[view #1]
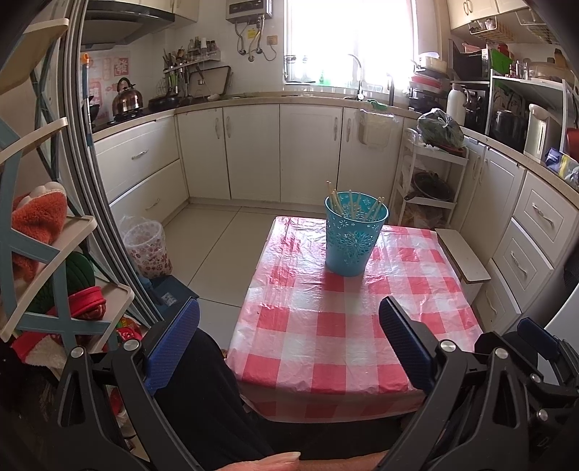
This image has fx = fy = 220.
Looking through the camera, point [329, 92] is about 1.51 m away.
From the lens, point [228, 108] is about 1.20 m away.
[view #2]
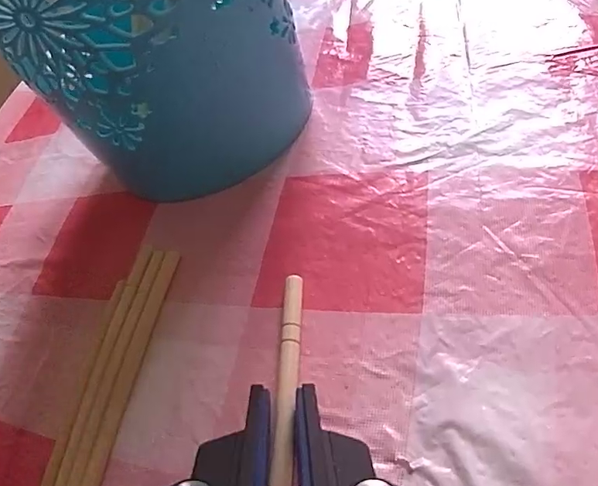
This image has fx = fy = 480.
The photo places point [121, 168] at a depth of 0.18 m.
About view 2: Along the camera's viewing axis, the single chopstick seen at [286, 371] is 0.13 m out.
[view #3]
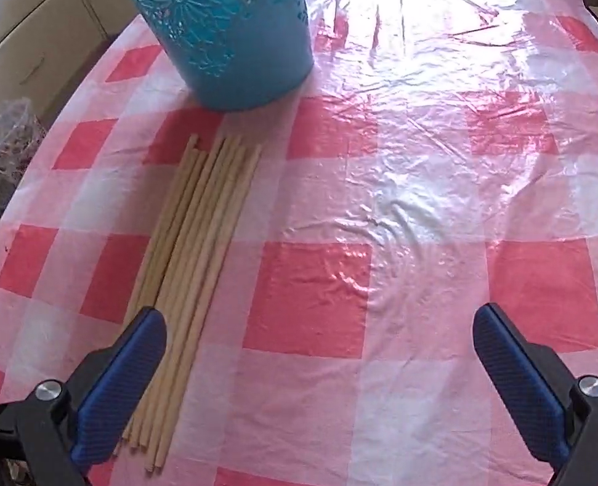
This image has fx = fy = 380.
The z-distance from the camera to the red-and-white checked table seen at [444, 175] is 0.19 m.
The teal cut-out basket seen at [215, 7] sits 0.18 m from the camera.
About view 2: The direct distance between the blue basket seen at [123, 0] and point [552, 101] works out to 0.16 m.
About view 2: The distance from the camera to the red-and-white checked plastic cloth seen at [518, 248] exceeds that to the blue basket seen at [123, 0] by 0.02 m.
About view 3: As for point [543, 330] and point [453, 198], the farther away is point [453, 198].
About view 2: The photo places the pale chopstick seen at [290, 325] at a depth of 0.14 m.
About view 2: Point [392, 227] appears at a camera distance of 0.16 m.
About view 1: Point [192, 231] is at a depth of 1.39 m.
